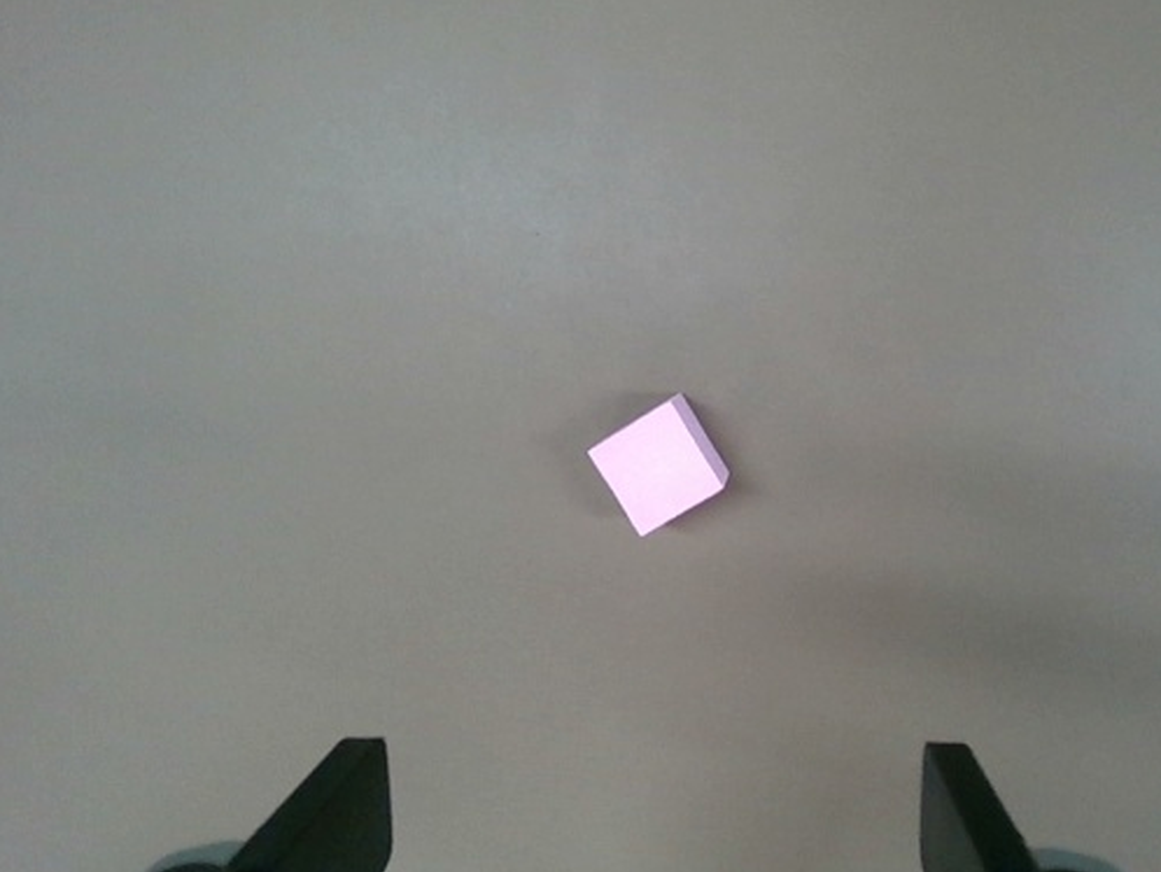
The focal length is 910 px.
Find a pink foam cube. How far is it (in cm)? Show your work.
Pixel: (660, 465)
Edges: (616, 494), (707, 437)
Span in the image = sqrt((707 - 616)^2 + (494 - 437)^2) = 107 px
Actual span ≈ 6.5 cm
Distance from the camera = focal length * actual span / span in the image = 910 * 6.5 / 107 = 55.3 cm
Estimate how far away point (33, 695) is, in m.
0.67
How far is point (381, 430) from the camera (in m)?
0.61
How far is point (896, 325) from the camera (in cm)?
57.8
